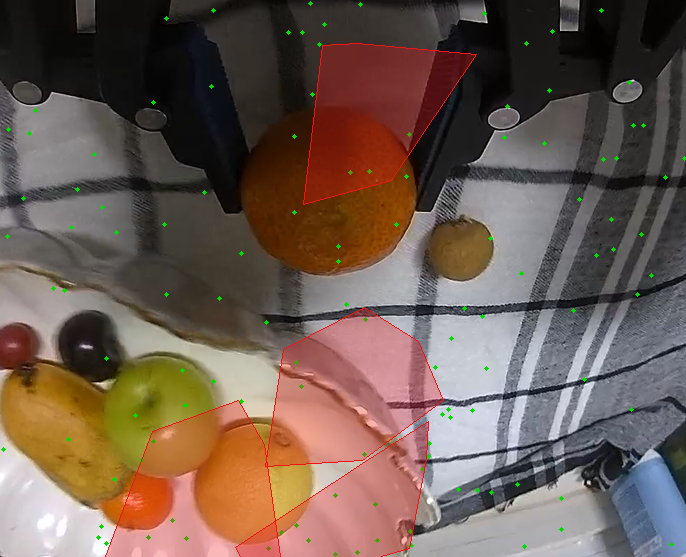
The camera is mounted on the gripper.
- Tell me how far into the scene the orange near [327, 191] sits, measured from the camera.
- 9.6 cm
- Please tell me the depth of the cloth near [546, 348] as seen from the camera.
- 20.2 cm
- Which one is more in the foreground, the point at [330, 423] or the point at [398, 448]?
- the point at [398, 448]
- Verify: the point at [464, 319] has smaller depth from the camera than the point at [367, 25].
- nope
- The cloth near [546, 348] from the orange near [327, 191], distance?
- 15.9 cm
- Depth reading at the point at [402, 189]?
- 10.2 cm
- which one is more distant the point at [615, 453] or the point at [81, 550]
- the point at [615, 453]
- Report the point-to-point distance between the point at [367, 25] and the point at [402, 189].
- 5.6 cm
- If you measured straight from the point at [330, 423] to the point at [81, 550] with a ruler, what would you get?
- 21.0 cm
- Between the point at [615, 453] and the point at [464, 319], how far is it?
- 19.5 cm
